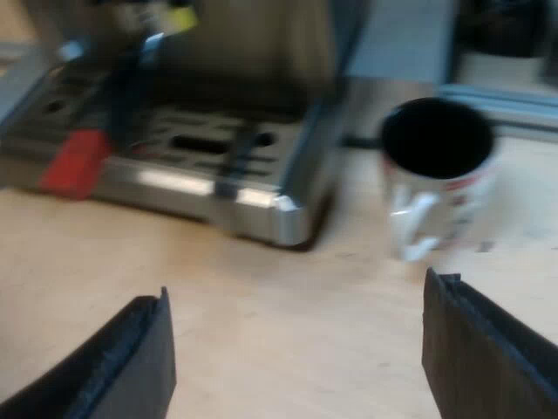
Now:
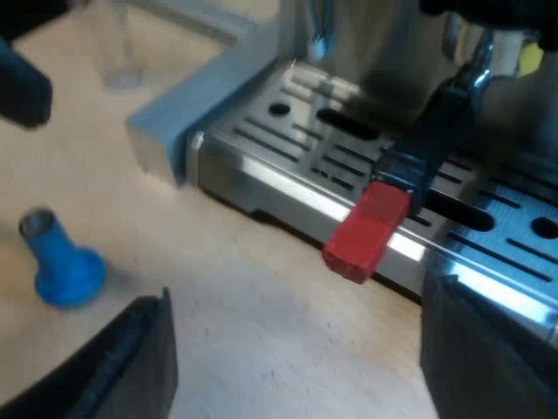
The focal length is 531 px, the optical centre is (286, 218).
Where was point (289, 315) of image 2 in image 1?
[103, 262]
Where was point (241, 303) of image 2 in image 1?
[61, 265]
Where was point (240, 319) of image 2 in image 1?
[62, 277]
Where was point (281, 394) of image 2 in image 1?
[100, 319]
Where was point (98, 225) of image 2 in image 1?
out of view
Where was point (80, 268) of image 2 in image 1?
out of view
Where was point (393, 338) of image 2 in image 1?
[185, 254]
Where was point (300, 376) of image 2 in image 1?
[114, 303]
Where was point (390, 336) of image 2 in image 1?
[183, 254]
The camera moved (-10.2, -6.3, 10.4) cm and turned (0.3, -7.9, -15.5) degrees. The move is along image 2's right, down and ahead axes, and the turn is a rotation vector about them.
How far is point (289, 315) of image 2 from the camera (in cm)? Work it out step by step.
In image 1: (103, 262)
Lens distortion: small
With the camera's turn undone = (103, 262) rotated by (-0.3, 7.9, 15.5) degrees = (176, 224)
Parallax in x = 176 - 289 = -113 px
Pixels from centre = 176 - 286 = -110 px
Depth = (focal length · move right - pixels from centre · move ahead) / parallax = (531 · (-10.2) - (-110) · 10.4) / (-113) = (-5416.2 - (-1144)) / (-113) = -4272.2 / (-113) = 37.8 cm
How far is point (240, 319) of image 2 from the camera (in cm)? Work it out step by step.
In image 1: (62, 277)
Lens distortion: small
With the camera's turn undone = (62, 277) rotated by (-0.3, 7.9, 15.5) degrees = (136, 227)
Parallax in x = 136 - 240 = -104 px
Pixels from centre = 136 - 286 = -150 px
Depth = (focal length · move right - pixels from centre · move ahead) / parallax = (531 · (-10.2) - (-150) · 10.4) / (-104) = (-5416.2 - (-1560)) / (-104) = -3856.2 / (-104) = 37.1 cm
